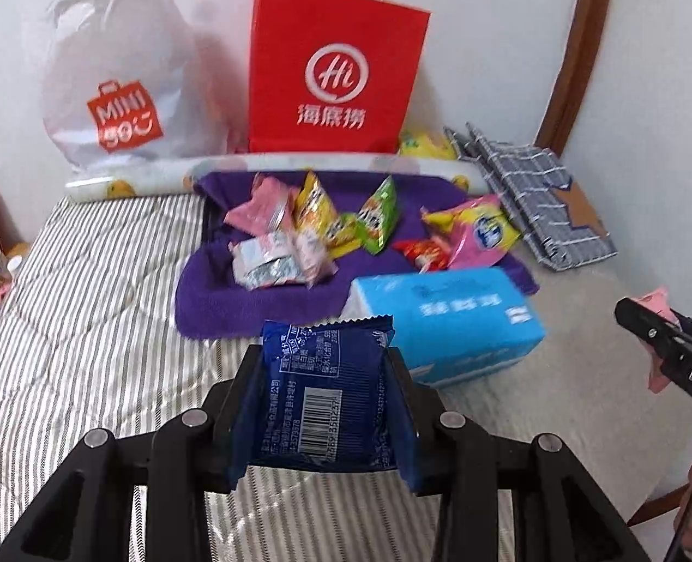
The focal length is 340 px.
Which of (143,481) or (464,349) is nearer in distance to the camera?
(143,481)

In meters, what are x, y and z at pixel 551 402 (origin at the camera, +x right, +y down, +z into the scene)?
(0.199, 0.117, 0.264)

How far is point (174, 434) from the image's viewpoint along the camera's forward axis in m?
0.067

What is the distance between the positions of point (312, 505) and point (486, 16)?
751 millimetres

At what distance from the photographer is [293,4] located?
0.302 meters

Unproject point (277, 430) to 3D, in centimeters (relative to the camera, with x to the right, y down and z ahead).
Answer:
(-2.1, 4.8, 9.8)

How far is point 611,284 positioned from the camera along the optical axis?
43.9 centimetres

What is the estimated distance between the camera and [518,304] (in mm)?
265

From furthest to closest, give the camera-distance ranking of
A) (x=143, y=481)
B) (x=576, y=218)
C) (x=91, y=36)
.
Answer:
1. (x=576, y=218)
2. (x=91, y=36)
3. (x=143, y=481)

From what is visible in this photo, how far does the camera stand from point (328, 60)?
371 millimetres

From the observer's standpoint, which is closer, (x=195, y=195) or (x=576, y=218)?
(x=195, y=195)

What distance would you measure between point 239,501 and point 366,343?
149mm

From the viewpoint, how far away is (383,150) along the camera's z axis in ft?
1.591

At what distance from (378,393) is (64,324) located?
291 mm

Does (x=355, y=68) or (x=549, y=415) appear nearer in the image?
(x=549, y=415)

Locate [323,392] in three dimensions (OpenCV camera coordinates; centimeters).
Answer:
(-0.7, 3.7, 10.6)

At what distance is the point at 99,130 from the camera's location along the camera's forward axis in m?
0.307

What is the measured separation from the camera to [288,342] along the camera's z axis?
0.369ft

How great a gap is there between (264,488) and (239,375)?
13.9 cm

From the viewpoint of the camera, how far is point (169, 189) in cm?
37.1

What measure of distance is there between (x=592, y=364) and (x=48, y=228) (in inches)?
26.99

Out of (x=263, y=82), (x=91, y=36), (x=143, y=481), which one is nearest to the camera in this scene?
(x=143, y=481)

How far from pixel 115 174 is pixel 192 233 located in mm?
143
